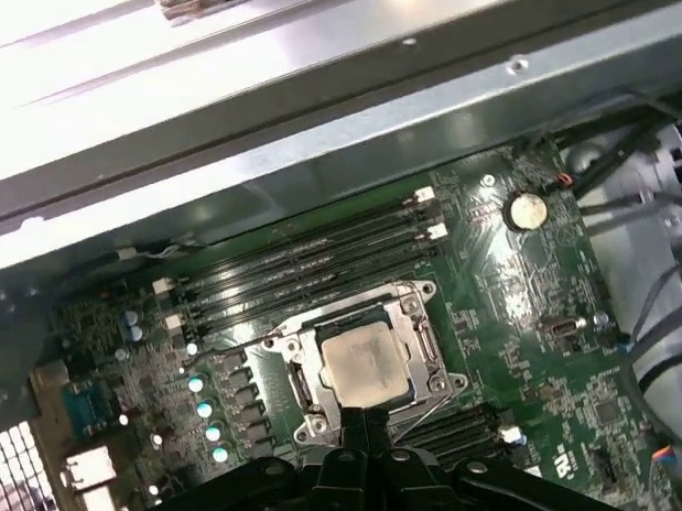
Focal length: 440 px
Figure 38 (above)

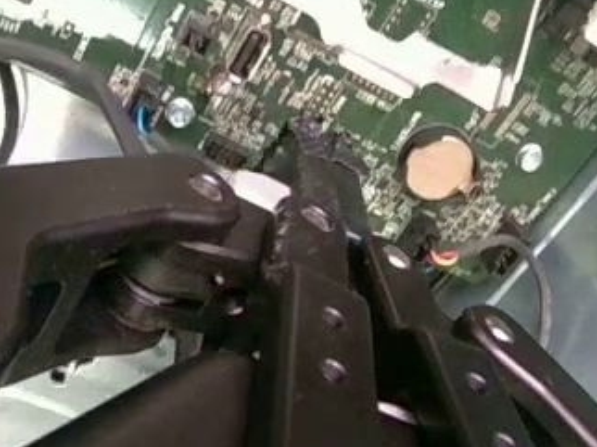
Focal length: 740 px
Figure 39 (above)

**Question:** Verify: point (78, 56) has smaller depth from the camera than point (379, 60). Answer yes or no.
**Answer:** no

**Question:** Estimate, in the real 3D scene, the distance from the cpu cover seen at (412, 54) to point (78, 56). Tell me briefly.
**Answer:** Somewhere around 9.1 centimeters.

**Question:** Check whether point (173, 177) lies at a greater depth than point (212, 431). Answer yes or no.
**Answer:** yes

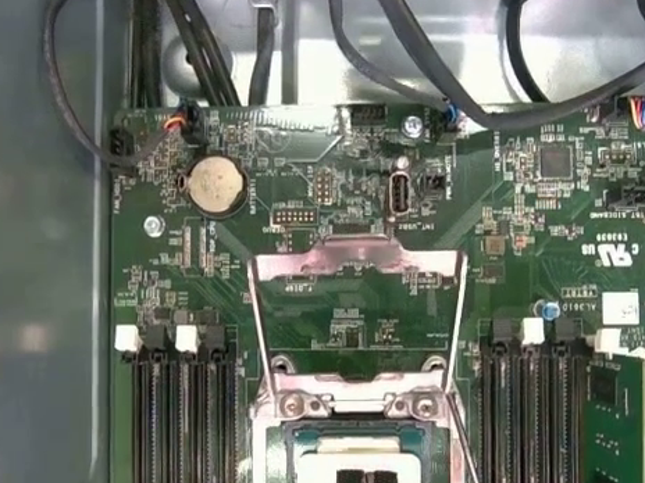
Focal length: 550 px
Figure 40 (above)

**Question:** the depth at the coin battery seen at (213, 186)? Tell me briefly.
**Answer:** 19.8 centimeters or so.

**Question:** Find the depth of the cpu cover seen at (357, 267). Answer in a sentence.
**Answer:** That's 19.8 centimeters.

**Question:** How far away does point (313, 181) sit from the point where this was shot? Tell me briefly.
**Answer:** Looks like 20.3 centimeters.

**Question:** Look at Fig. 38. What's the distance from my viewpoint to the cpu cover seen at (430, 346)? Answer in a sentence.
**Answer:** It's roughly 24.0 centimeters from the lens.

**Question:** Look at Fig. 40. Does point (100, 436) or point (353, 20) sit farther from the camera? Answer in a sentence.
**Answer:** Point (353, 20) is more distant.

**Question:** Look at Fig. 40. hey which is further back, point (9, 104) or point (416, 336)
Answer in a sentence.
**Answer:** Point (416, 336) lies farther out.

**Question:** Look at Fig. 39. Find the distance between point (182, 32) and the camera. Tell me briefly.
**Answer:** Depth: 18.7 centimeters.

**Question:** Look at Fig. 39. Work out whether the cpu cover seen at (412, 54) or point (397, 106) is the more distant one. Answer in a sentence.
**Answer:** Point (397, 106) is the farther one.

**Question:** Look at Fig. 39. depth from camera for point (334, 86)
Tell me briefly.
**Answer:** Estimated at 20.0 centimeters.

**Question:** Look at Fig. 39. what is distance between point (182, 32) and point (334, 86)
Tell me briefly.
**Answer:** Best guess: 4.3 centimeters.

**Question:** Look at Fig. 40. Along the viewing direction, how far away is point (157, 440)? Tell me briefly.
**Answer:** 19.5 centimeters or so.

